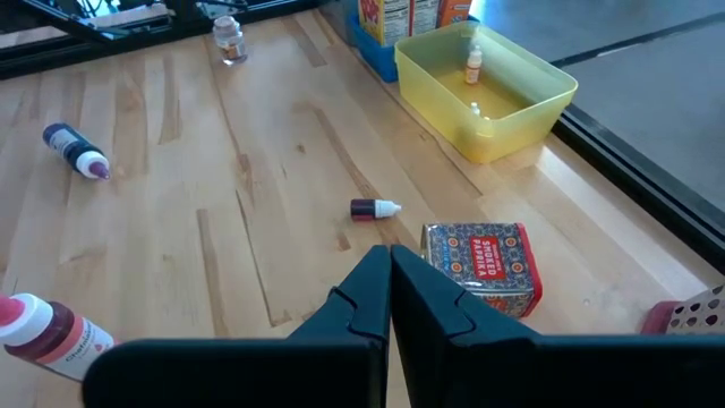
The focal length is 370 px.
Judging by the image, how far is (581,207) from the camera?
0.358 m

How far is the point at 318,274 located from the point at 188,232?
14.3 cm

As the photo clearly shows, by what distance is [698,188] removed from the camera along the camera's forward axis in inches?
54.63

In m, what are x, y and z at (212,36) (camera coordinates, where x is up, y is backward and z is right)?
(0.290, -0.632, -0.254)

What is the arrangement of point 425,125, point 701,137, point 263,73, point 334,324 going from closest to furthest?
point 334,324, point 425,125, point 263,73, point 701,137

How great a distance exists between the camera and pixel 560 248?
0.330 m

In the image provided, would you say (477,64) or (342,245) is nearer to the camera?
(342,245)

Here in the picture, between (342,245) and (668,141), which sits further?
(668,141)

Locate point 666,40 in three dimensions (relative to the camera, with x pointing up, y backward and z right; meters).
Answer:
(0.938, -2.079, 1.750)

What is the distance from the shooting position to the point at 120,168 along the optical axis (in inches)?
17.02

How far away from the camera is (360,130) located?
17.72 inches

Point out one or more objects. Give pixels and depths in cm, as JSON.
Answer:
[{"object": "small patterned red box", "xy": [482, 266], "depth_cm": 27.3}, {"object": "tiny dark-capped bottle", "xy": [374, 209], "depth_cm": 35.2}, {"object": "yellow tray", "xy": [487, 84], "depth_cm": 48.9}]

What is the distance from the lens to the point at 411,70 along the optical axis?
0.435m

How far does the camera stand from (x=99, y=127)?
486 mm

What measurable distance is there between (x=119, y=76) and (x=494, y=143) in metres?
0.562

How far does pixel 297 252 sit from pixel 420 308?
279 millimetres

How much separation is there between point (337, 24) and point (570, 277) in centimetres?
51.5

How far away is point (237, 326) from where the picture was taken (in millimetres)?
301
